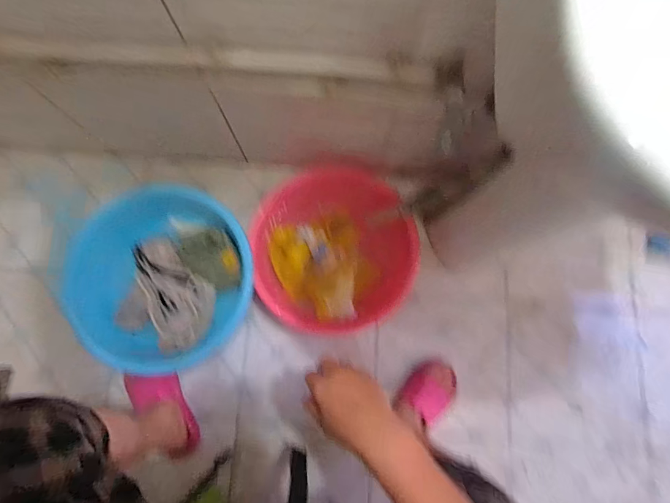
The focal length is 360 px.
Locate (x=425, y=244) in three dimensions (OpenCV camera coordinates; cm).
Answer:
(21.2, -1.7, 85.5)

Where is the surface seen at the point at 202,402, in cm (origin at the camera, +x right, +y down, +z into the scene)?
(-28.8, 32.8, 79.5)

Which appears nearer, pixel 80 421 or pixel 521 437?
pixel 80 421

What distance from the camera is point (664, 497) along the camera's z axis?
78.6 centimetres

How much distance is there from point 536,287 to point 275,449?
0.69 meters

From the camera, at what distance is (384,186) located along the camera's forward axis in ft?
2.63

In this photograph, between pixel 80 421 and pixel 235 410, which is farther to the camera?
pixel 235 410

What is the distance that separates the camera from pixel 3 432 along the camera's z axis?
404 mm

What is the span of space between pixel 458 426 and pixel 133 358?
72.2 centimetres

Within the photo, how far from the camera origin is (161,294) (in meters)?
0.80

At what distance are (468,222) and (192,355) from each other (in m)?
0.69

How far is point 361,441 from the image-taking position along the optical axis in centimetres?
36.5

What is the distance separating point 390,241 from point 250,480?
592 millimetres

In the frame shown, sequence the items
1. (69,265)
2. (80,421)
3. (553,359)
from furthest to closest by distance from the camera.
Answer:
(553,359) > (69,265) > (80,421)

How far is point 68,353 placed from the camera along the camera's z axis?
87.2 centimetres

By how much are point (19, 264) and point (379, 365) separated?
0.90m

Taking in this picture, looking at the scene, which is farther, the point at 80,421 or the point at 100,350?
the point at 100,350

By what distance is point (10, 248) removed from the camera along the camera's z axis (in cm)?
88.5

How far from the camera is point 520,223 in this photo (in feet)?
2.75

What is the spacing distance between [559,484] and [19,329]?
126.6cm

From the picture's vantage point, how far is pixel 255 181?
928 millimetres

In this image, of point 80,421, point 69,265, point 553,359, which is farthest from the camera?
point 553,359

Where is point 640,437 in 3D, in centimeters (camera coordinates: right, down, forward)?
(66.0, 40.2, 78.8)
